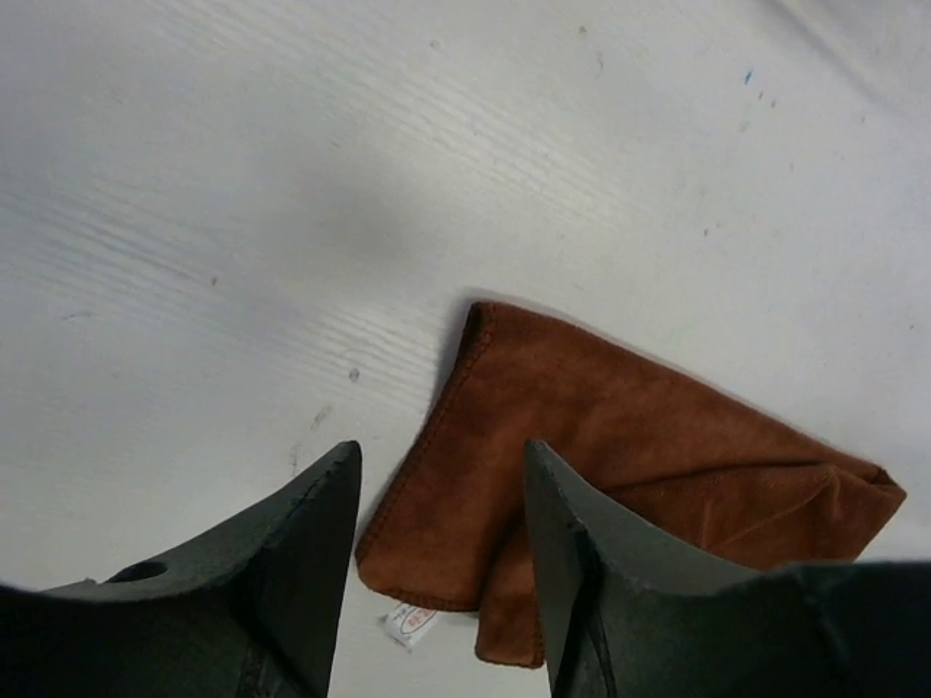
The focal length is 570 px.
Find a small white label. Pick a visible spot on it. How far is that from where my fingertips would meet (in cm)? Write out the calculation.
Where the fingertips would meet: pixel (443, 447), depth ≈ 14.8 cm
Small white label: pixel (409, 621), depth ≈ 28.1 cm
Forward = object depth - fingertip depth = 28.1 - 14.8 = 13.3 cm
Right of the fingertips ≈ -2.4 cm
Down from the fingertips ≈ 10.9 cm
Total distance = sqrt(forward^2 + right^2 + down^2) = sqrt(13.3^2 + (-2.4)^2 + 10.9^2) = 17.4 cm
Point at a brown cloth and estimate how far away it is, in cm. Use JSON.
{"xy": [732, 480], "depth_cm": 30.3}
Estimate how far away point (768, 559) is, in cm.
33.6
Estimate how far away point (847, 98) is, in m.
0.248
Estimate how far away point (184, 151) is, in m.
0.180
